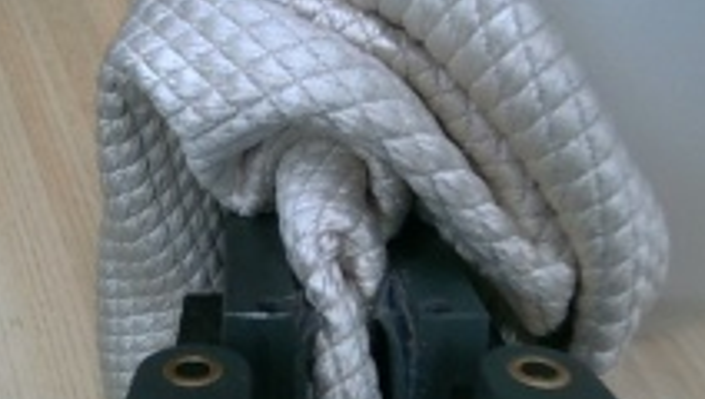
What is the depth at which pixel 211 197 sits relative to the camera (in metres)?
0.099

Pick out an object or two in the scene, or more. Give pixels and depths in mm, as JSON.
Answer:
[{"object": "soft quilted cloth", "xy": [420, 124], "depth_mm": 84}]

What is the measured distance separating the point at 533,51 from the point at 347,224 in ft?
0.092

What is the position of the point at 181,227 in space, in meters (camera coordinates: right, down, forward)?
(-0.025, 0.004, 0.101)

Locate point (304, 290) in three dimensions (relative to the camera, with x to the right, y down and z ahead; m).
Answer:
(-0.006, 0.011, 0.084)

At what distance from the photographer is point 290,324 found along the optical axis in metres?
0.076

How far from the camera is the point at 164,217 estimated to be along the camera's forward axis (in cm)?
10.0

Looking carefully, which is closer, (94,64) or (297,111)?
(297,111)

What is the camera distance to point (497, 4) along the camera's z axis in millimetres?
81

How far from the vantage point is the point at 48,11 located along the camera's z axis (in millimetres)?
175

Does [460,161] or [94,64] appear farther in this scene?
[94,64]

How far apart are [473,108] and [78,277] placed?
0.099 m

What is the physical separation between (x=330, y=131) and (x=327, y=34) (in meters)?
0.011

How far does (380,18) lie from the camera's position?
0.293ft

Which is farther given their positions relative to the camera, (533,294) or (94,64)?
(94,64)

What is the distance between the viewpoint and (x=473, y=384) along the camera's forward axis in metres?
0.079

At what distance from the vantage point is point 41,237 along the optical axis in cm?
15.2

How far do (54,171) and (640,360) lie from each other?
0.423 ft
